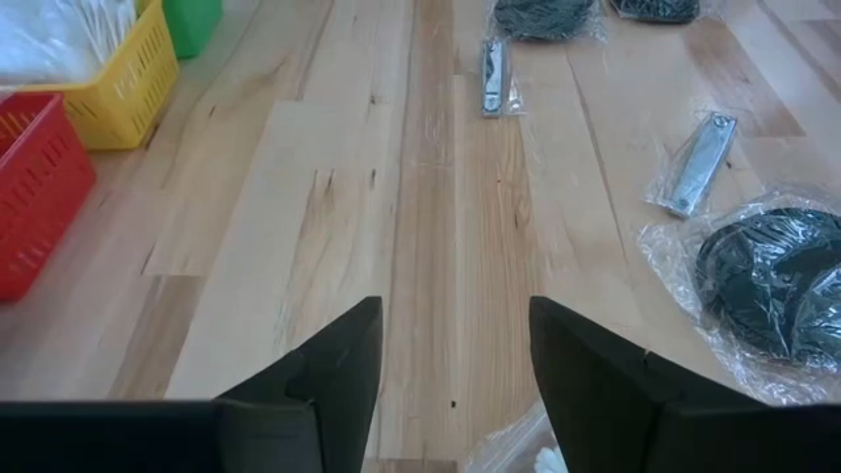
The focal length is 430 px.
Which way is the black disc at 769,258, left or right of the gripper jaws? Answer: Easy: right.
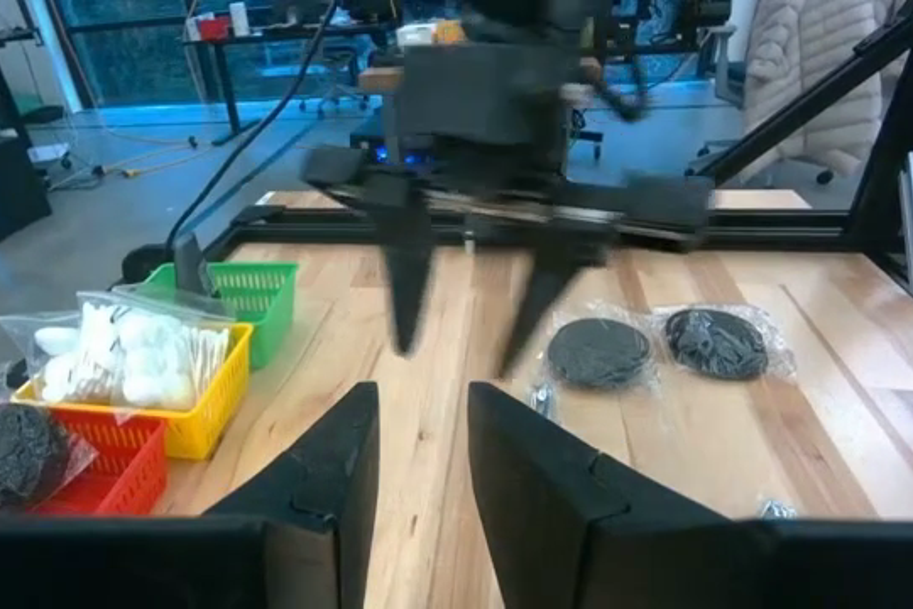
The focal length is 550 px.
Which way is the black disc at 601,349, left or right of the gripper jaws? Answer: Easy: right.
